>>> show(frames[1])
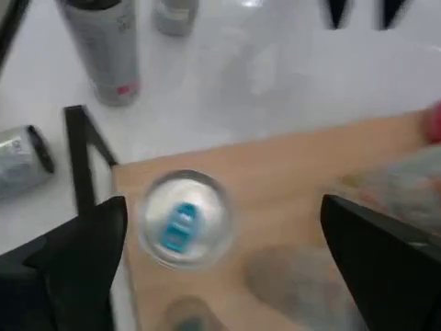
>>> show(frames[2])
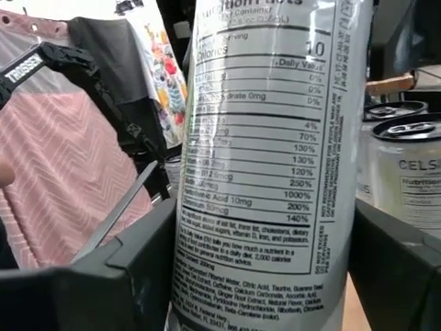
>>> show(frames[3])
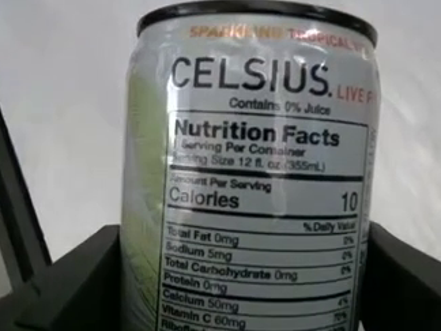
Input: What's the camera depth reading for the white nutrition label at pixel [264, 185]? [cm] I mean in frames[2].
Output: 6.7
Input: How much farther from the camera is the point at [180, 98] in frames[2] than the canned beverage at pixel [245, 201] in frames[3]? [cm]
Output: 118.3
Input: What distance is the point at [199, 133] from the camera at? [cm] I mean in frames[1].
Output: 35.1
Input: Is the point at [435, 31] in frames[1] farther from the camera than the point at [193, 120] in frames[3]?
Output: Yes.
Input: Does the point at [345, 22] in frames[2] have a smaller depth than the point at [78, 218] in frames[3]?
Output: Yes.
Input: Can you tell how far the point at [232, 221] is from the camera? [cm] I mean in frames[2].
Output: 6.9
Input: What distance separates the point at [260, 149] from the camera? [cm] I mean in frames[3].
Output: 7.7
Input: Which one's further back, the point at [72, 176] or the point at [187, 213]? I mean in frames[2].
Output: point at [72, 176]
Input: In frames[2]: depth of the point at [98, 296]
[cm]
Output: 5.3
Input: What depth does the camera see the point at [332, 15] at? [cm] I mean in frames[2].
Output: 6.6
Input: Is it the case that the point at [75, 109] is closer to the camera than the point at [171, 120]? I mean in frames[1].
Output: Yes.
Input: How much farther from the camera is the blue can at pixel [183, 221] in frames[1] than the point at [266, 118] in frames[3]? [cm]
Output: 7.5
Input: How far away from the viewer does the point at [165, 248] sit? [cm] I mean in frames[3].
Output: 8.1
